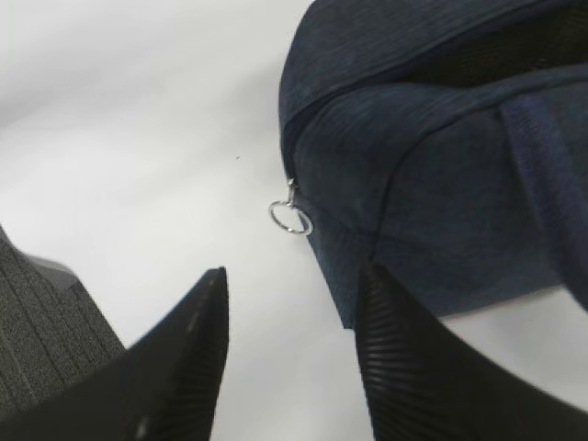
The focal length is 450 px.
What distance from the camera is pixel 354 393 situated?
10.85 inches

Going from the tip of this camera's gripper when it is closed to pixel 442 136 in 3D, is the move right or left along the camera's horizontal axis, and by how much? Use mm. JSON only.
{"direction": "right", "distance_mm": 51}

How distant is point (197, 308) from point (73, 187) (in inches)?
13.63

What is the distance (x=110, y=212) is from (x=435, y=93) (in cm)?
29.7

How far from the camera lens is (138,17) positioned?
1.799 feet

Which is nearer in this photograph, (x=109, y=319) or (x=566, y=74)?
(x=566, y=74)

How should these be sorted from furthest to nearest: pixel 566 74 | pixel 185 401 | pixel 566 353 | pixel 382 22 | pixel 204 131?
pixel 204 131 → pixel 566 353 → pixel 382 22 → pixel 566 74 → pixel 185 401

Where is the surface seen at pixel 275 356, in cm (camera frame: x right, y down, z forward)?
(-1.4, 9.9, 29.3)

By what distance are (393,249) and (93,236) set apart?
0.252 metres

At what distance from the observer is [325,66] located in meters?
0.193

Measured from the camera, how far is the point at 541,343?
28.4 cm

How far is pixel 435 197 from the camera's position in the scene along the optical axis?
175 millimetres

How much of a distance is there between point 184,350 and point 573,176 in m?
0.133

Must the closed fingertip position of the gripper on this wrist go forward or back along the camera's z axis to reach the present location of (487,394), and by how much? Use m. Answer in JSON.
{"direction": "back", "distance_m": 0.055}

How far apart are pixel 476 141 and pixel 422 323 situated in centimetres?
8.7

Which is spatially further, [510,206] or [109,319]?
[109,319]

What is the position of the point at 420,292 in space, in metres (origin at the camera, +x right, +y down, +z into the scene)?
(0.068, 0.048, 0.246)

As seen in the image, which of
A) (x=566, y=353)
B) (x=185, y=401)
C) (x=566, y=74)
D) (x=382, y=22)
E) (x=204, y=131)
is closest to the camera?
(x=185, y=401)

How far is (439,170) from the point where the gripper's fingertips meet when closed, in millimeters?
78

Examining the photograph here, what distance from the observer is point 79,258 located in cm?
34.7

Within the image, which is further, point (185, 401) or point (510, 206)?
point (510, 206)

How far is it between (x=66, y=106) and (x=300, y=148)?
0.355 meters

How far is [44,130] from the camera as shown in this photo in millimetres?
439

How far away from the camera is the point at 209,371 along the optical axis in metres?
0.097

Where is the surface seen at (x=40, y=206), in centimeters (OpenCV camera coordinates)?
(-21.3, 0.2, 38.0)

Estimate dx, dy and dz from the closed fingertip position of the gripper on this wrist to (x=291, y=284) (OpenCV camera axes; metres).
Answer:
(-0.002, 0.032, 0.201)

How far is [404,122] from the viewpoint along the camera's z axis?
160mm
